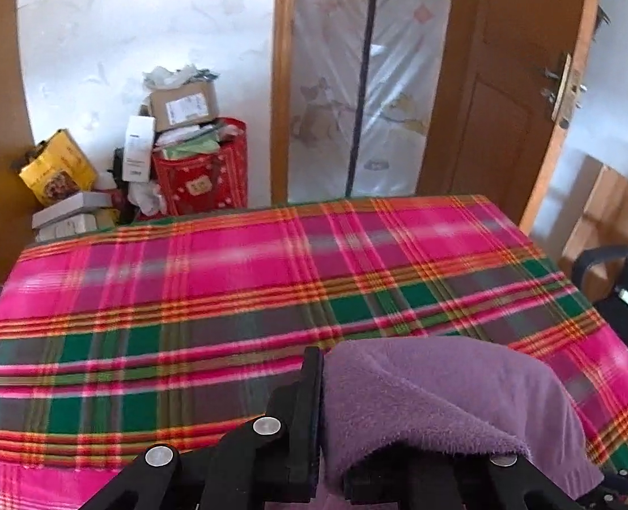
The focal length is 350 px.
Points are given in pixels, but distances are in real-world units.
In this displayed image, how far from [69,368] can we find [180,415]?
0.132 m

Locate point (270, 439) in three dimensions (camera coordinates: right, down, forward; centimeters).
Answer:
(-1.1, 4.3, 7.4)

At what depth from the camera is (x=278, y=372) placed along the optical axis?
29.0 cm

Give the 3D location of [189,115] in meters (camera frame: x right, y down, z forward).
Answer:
(-0.404, -0.448, 1.016)

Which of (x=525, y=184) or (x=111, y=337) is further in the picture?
(x=525, y=184)

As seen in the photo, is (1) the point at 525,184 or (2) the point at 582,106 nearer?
(1) the point at 525,184

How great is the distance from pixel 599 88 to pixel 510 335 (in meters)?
1.126

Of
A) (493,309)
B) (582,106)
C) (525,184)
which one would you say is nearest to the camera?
(493,309)

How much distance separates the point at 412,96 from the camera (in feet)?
5.217

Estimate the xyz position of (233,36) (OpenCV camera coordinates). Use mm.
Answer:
(-283, -741, 1000)

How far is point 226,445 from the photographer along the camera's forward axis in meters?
0.071

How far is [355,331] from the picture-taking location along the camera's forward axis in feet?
1.077

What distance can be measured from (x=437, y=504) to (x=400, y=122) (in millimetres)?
1831

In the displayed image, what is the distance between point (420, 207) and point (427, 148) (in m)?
1.414

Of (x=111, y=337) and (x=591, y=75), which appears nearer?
(x=111, y=337)

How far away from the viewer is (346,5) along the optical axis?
123.2 centimetres

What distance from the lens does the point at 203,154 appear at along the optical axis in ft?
3.183

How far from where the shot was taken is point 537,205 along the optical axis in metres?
0.782

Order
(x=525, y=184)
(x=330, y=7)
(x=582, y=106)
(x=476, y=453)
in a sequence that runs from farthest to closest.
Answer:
(x=330, y=7) > (x=582, y=106) > (x=525, y=184) > (x=476, y=453)

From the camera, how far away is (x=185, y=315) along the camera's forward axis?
1.089 ft

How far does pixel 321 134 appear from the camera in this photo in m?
1.615

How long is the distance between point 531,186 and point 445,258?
55.5 centimetres

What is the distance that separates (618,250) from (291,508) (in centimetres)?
103.7
